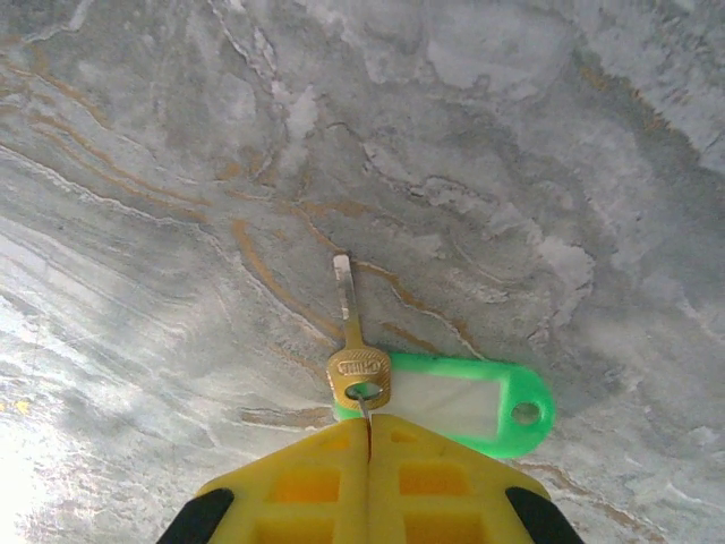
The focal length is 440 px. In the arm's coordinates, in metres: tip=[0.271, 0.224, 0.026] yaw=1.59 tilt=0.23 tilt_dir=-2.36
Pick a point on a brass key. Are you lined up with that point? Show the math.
Brass key: at (358, 371)
Going straight down, the gripper lands at: (374, 417)
Error right in the picture: about -0.003 m
Error up in the picture: about 0.013 m
Picture right, in the arm's axes = (cos(yaw), sin(yaw)) = (cos(1.59), sin(1.59)) = (-0.019, 1.000)
Picture up, in the arm's axes = (-sin(yaw), cos(yaw)) = (-1.000, -0.019)
Move = error right * picture right + error up * picture up = -0.003 * (-0.019, 1.000) + 0.013 * (-1.000, -0.019) = (-0.013, -0.003) m
New position = tip + move = (0.271, 0.224) + (-0.013, -0.003) = (0.258, 0.221) m
Length of the move = sqrt((-0.013)^2 + (-0.003)^2) = 0.013 m
Lined up (within 0.02 m)? 0.013 < 0.02, so yes
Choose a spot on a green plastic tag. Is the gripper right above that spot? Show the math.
Green plastic tag: at (492, 407)
Going straight down, the gripper lands at: (374, 417)
Error right in the picture: about 0.026 m
Error up in the picture: about 0.003 m
Picture right, in the arm's axes = (cos(yaw), sin(yaw)) = (cos(1.59), sin(1.59)) = (-0.019, 1.000)
Picture up, in the arm's axes = (-sin(yaw), cos(yaw)) = (-1.000, -0.019)
Move = error right * picture right + error up * picture up = 0.026 * (-0.019, 1.000) + 0.003 * (-1.000, -0.019) = (-0.003, 0.026) m
New position = tip + move = (0.271, 0.224) + (-0.003, 0.026) = (0.268, 0.250) m
Length of the move = sqrt((-0.003)^2 + 0.026^2) = 0.026 m
Lined up (within 0.02 m)? 0.026 >= 0.02, so no
